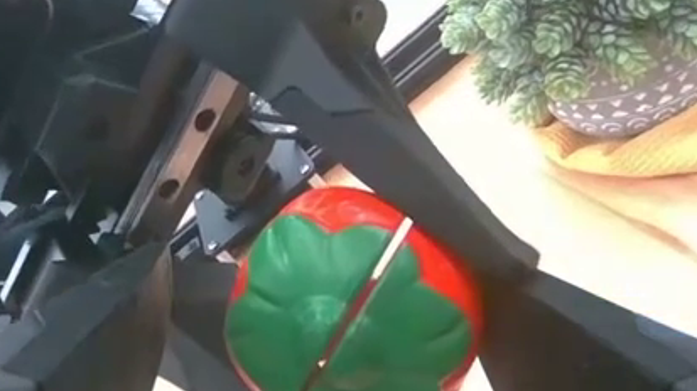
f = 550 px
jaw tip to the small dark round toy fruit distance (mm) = 28
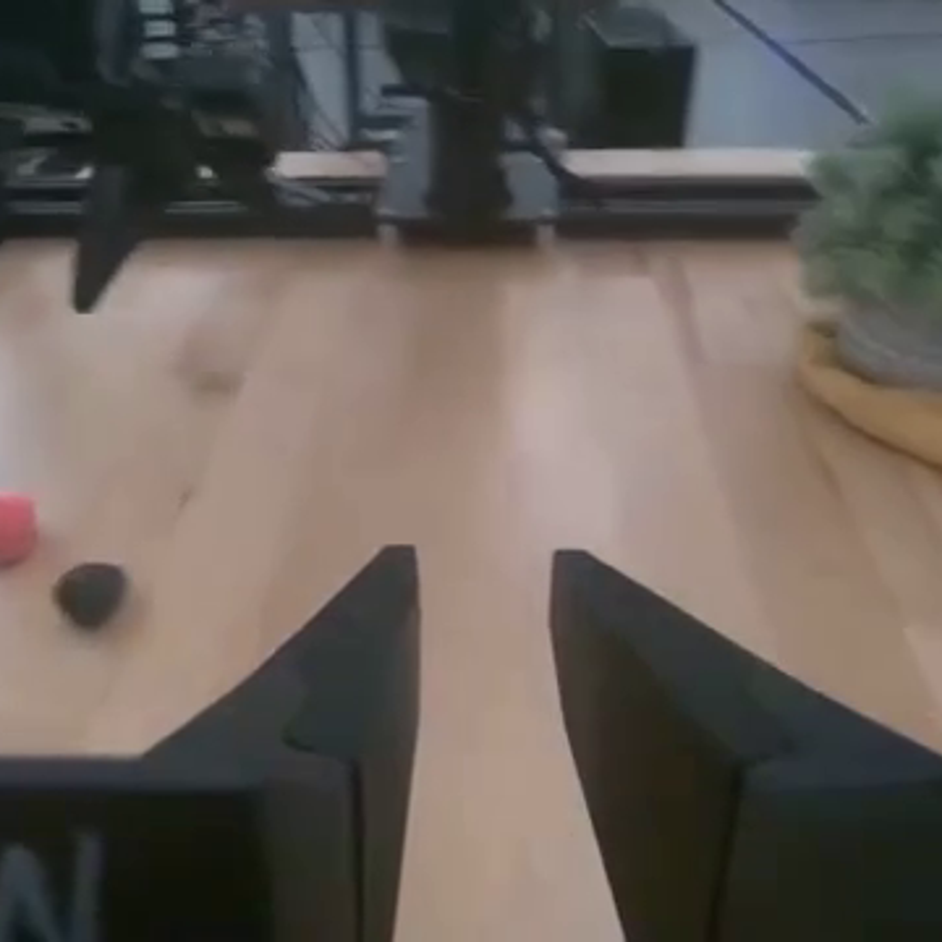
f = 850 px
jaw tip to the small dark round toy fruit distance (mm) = 246
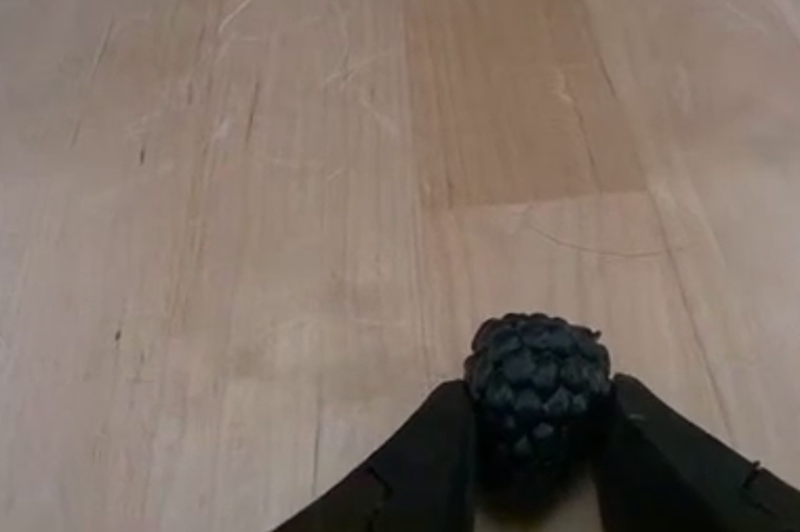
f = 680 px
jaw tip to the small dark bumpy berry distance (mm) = 16
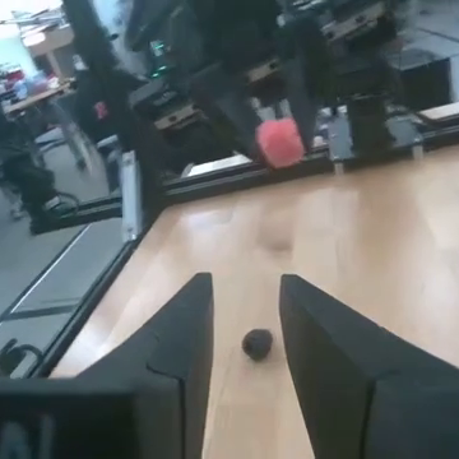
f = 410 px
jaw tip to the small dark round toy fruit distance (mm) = 235
